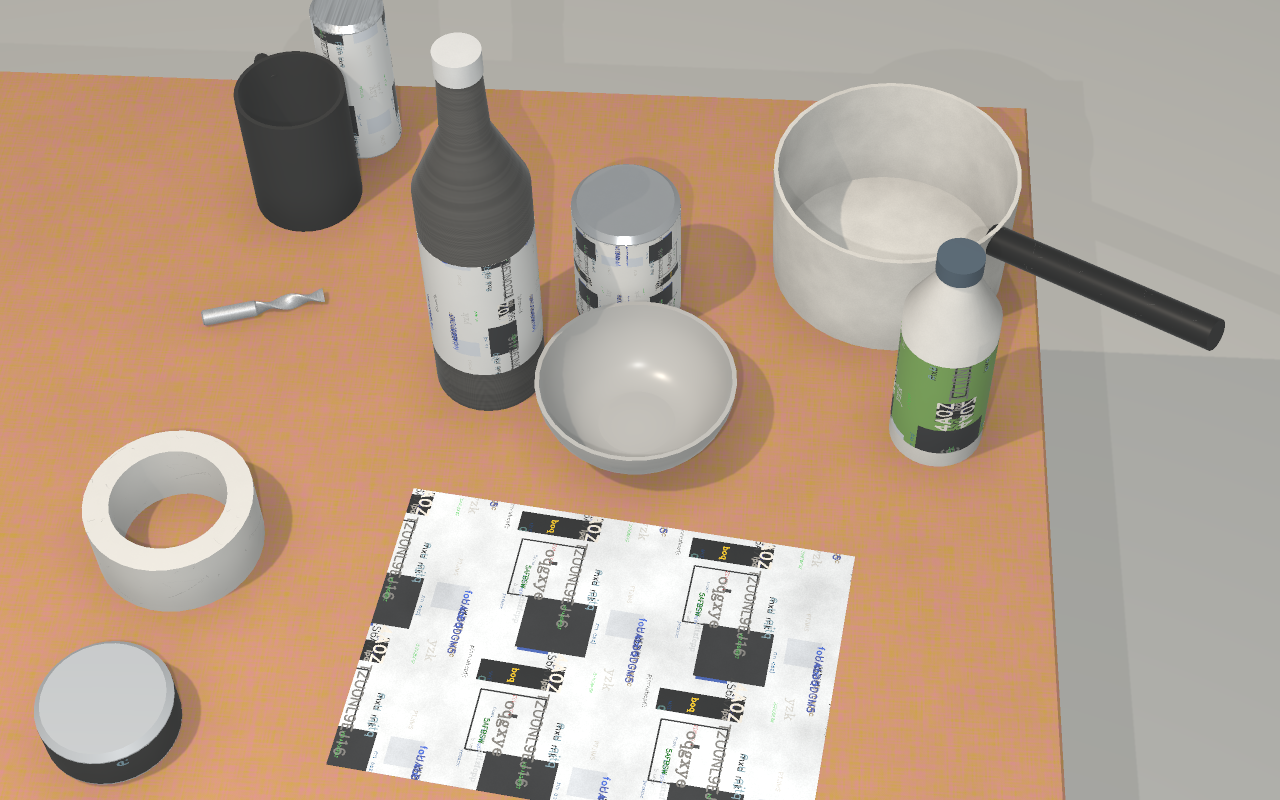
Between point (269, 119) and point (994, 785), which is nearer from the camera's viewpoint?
point (994, 785)

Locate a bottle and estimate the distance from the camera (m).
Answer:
[946,359], 1.380 m

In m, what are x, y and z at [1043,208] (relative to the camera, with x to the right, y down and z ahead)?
(0.473, -0.224, 2.567)

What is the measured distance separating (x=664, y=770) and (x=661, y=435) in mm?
251

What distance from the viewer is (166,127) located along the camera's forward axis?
167.5cm

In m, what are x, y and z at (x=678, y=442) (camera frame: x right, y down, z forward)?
(0.026, 0.029, 1.479)

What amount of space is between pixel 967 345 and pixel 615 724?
322mm

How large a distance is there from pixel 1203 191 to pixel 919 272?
4.017ft

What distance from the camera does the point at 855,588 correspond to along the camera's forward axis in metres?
1.413

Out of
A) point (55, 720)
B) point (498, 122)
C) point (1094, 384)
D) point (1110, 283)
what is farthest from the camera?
point (1094, 384)

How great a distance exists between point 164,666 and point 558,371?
0.331 m

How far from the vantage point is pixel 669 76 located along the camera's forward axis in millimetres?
2710

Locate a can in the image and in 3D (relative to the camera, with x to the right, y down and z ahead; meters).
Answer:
[108, 712], at (-0.321, 0.189, 1.326)

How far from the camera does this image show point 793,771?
4.373ft

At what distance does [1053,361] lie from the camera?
2428 millimetres

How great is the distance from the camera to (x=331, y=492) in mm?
1465

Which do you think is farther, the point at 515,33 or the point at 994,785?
the point at 515,33

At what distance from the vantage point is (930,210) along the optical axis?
5.268 feet

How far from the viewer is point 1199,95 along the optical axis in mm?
2676
